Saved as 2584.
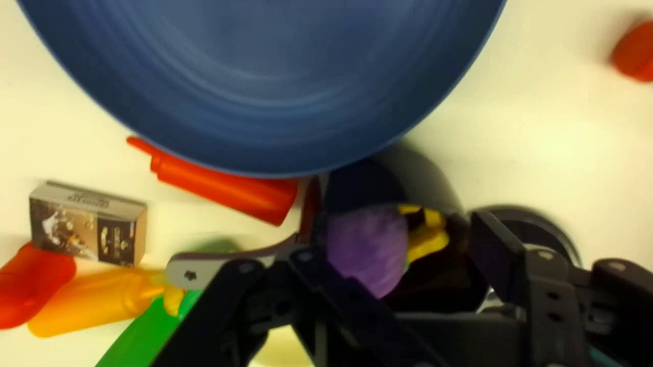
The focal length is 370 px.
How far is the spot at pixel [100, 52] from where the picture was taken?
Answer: I'd say 8.5 inches.
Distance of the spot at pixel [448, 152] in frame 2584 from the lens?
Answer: It's roughly 10.5 inches from the lens.
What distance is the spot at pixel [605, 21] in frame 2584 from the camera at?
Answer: 8.9 inches or so.
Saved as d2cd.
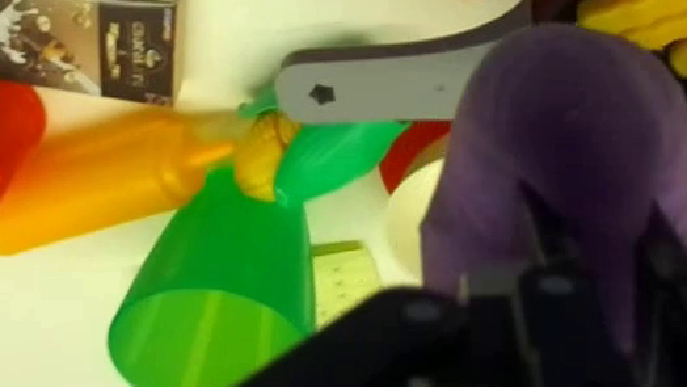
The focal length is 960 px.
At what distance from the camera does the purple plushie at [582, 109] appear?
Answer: It's roughly 6.3 inches from the lens.
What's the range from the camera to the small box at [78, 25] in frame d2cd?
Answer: Roughly 13.5 inches.
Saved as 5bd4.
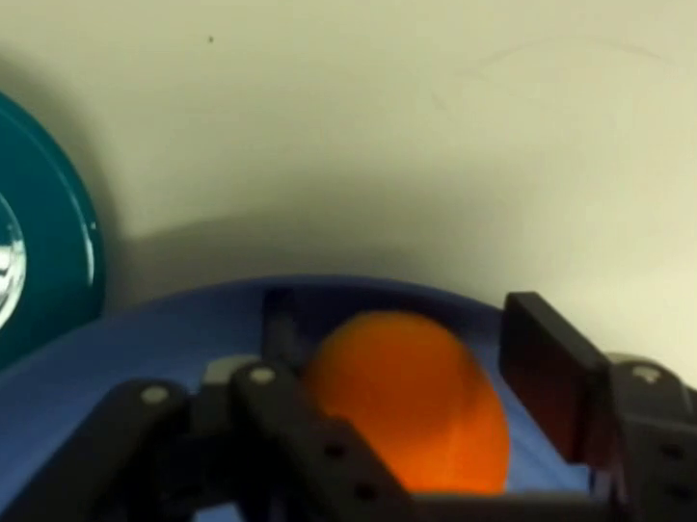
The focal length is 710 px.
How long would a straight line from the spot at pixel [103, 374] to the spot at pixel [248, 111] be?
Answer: Somewhere around 3.0 inches.
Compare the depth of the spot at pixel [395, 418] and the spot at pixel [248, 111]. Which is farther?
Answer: It's the spot at pixel [248, 111].
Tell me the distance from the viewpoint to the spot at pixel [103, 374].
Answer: It's roughly 6.7 inches from the lens.
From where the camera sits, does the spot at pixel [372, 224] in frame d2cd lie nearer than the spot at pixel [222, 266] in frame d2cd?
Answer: No.
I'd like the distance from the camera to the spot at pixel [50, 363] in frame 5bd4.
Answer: I'd estimate 6.4 inches.
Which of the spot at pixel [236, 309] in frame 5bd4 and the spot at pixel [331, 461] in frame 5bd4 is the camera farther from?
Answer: The spot at pixel [236, 309] in frame 5bd4 lies farther out.
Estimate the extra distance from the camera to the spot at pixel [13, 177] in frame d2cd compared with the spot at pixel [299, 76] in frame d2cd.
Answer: About 3.6 inches.
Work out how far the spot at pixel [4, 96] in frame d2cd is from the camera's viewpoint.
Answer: Roughly 14.7 inches from the viewpoint.
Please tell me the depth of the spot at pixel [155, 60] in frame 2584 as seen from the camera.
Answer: Roughly 9.1 inches from the viewpoint.
